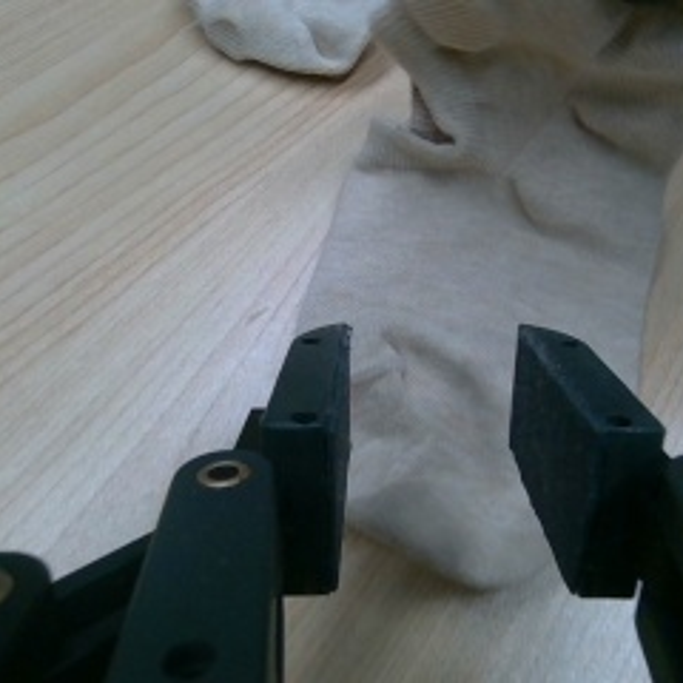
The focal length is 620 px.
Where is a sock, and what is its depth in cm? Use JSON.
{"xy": [496, 234], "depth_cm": 16.3}
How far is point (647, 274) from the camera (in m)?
0.161
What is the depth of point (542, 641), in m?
0.119
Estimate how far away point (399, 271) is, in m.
0.157
